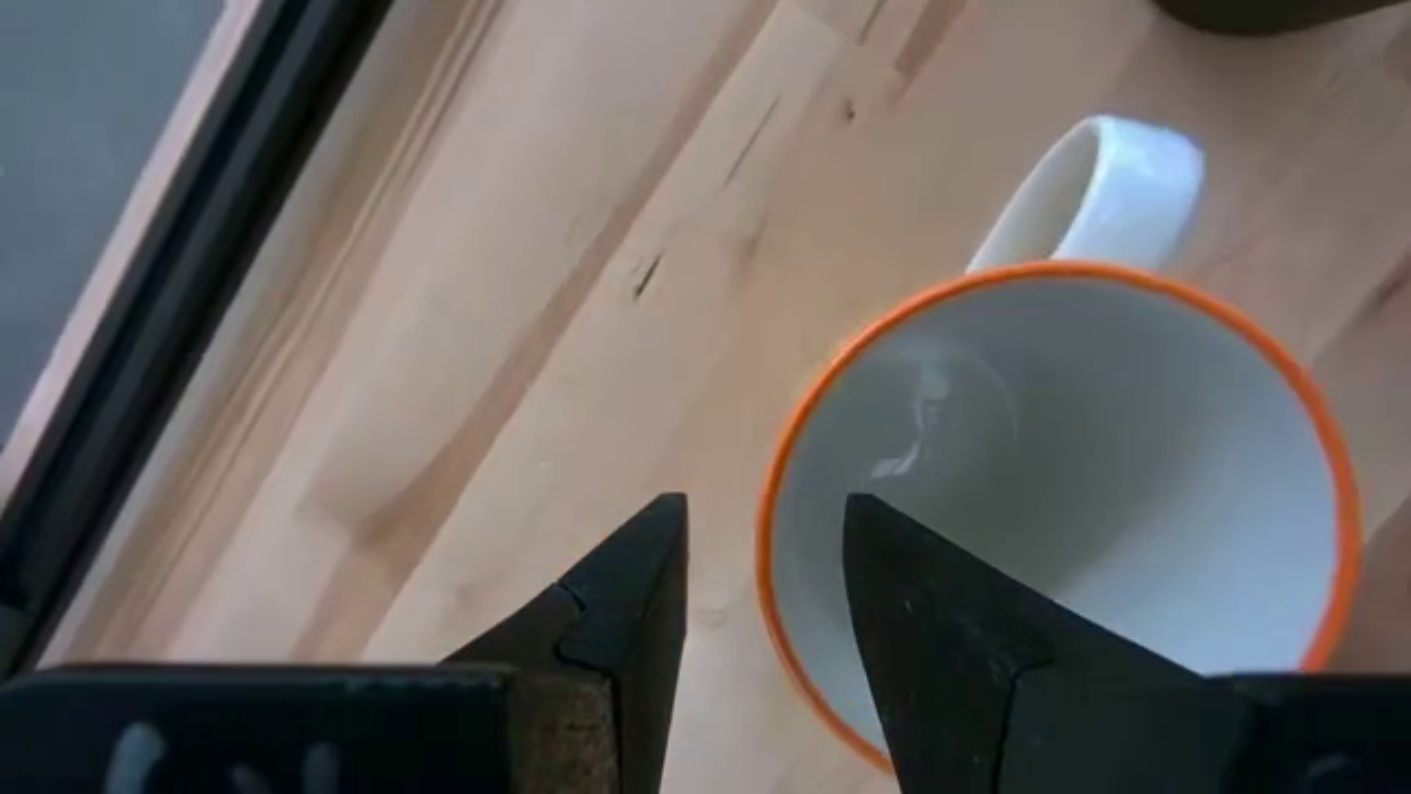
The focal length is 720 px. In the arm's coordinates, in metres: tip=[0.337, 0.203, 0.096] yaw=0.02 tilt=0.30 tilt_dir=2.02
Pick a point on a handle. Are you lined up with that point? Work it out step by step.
Handle: at (1099, 208)
Where the gripper would land: (777, 527)
Gap right in the picture: about 0.050 m
Gap up in the picture: about 0.048 m
Picture right, in the arm's axes = (cos(yaw), sin(yaw)) = (cos(0.02), sin(0.02)) = (1.000, 0.020)
Picture up, in the arm's axes = (-sin(yaw), cos(yaw)) = (-0.020, 1.000)
Move = gap right * picture right + gap up * picture up = 0.050 * (1.000, 0.020) + 0.048 * (-0.020, 1.000) = (0.049, 0.049) m
Goal = tip + move = (0.337, 0.203) + (0.049, 0.049) = (0.386, 0.252) m
Length of the move = sqrt(0.049^2 + 0.049^2) = 0.069 m
Lined up (within 0.02 m)? 0.069 >= 0.02, so no
